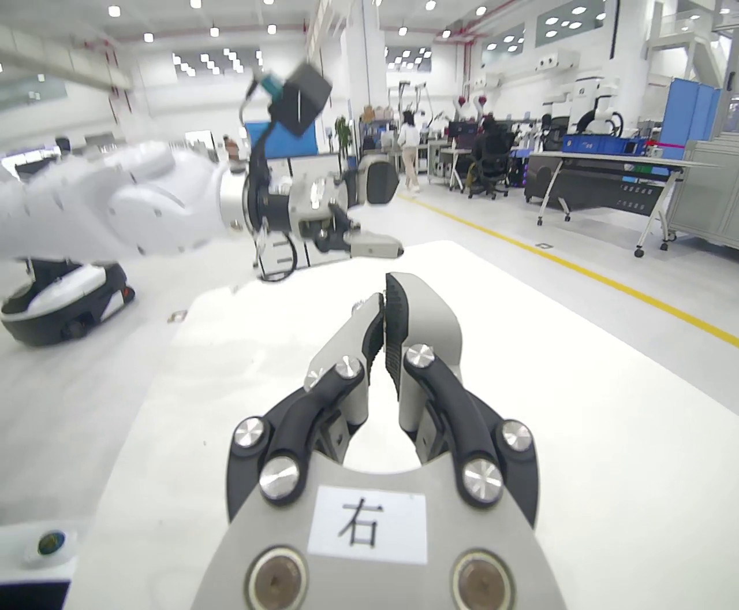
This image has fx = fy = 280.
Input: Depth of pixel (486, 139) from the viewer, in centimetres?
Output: roughly 375.6 cm
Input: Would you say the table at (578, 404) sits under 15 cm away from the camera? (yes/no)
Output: no
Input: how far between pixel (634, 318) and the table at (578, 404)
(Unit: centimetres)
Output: roughly 165.7 cm
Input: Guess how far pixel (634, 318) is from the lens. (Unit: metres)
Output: roughly 1.397 m
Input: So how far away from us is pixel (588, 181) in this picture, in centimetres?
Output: roughly 248.7 cm
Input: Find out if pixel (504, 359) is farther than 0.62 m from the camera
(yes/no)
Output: no
